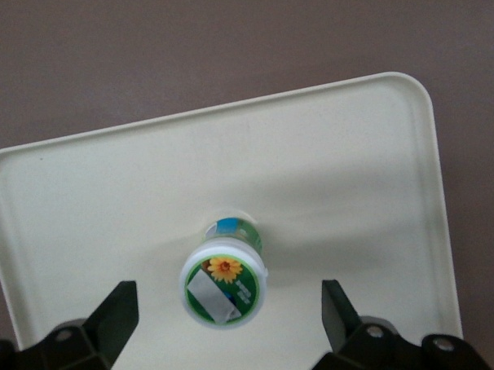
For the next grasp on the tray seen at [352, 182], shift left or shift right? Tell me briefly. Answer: Right, that's it.
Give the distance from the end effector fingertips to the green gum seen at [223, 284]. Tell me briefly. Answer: 4.2 cm away.
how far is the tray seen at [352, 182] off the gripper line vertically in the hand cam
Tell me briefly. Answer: Just 3.2 cm up.
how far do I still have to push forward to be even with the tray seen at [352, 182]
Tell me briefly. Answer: About 11.7 cm along the axis.
